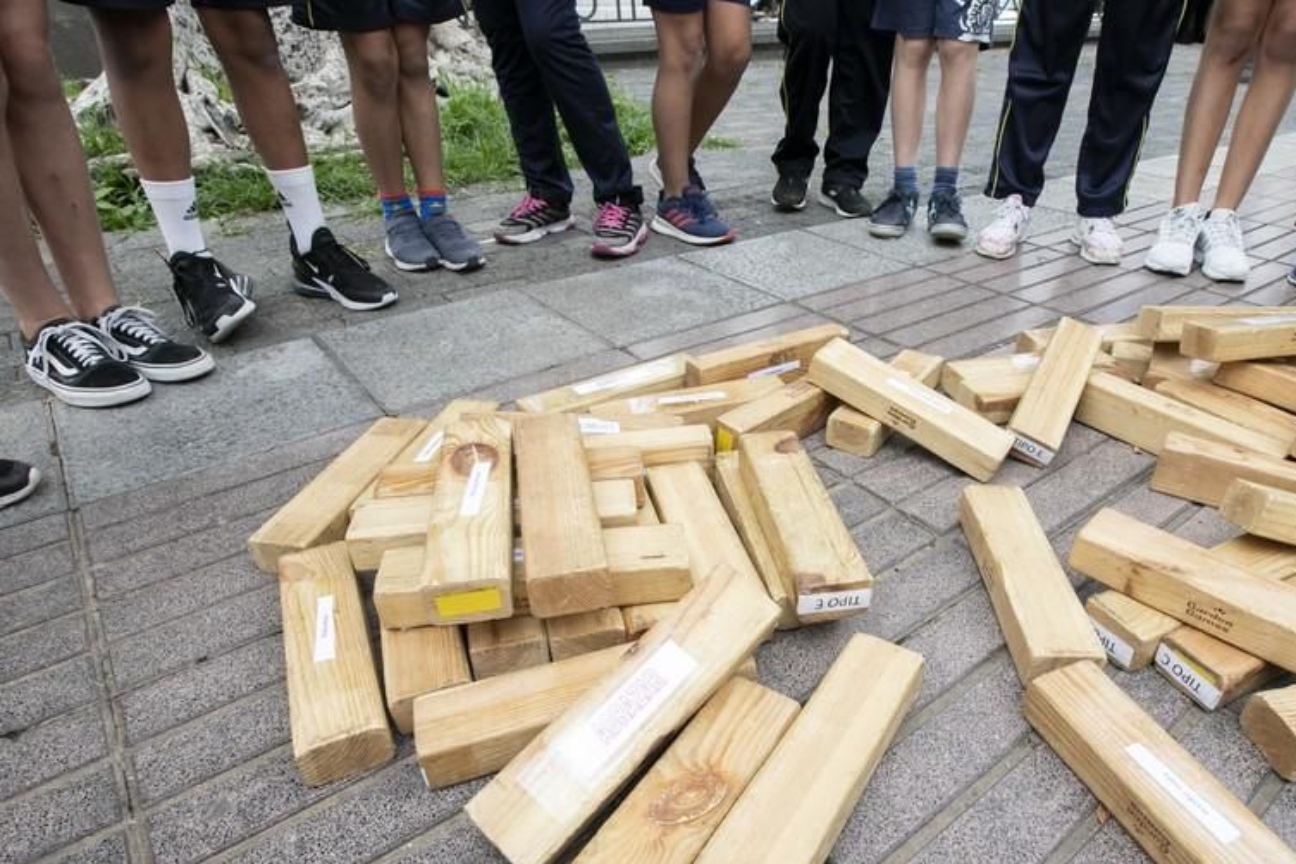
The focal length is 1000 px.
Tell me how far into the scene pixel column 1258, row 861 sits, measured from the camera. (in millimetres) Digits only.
863

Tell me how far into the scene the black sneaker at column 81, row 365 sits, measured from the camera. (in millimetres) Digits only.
1569

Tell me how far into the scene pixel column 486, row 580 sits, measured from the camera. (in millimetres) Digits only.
981

